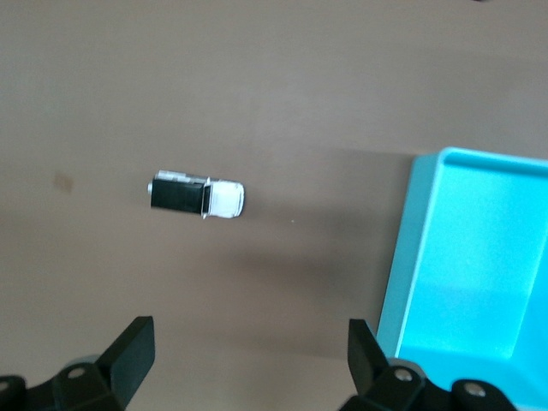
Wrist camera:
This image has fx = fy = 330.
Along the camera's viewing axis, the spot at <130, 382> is 0.126 m out.
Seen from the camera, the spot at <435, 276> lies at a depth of 0.507 m.
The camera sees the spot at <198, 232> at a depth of 0.508 m.
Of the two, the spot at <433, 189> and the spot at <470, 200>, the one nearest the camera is the spot at <433, 189>.
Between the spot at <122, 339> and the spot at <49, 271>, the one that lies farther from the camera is the spot at <49, 271>.
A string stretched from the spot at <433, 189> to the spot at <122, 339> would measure 0.370 m.
